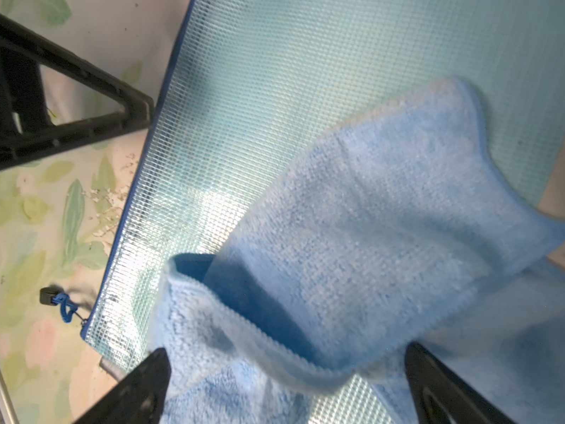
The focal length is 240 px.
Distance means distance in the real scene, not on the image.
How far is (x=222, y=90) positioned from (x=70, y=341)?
219 millimetres

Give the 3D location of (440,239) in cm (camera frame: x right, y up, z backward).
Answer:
(7.4, -1.2, -11.2)

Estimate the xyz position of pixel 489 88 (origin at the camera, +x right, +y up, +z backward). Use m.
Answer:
(0.109, 0.060, -0.128)

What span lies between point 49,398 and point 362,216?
0.903ft

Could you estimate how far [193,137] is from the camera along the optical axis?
17.0 centimetres

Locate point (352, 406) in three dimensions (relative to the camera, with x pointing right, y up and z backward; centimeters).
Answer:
(4.0, -10.3, -13.3)

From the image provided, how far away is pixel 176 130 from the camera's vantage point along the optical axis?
0.174 metres

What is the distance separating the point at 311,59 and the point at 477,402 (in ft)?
0.549

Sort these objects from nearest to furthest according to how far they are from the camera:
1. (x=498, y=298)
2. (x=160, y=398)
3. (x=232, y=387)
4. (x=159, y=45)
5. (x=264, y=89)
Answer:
(x=160, y=398) → (x=498, y=298) → (x=232, y=387) → (x=264, y=89) → (x=159, y=45)

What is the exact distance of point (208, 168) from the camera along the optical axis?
0.543 feet

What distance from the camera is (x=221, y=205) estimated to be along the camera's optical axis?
0.161 meters

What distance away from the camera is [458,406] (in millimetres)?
66

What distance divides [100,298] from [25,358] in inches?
3.68

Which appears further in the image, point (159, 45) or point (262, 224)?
point (159, 45)

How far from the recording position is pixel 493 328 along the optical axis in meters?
0.111

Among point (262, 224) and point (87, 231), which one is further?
point (87, 231)

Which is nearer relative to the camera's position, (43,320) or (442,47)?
(442,47)

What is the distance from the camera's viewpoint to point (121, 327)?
17.6cm

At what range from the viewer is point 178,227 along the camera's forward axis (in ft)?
0.552

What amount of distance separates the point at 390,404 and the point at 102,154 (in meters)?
0.253

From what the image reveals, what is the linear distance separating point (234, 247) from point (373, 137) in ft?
0.313

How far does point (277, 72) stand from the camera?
0.517 ft

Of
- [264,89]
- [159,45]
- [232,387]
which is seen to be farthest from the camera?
[159,45]
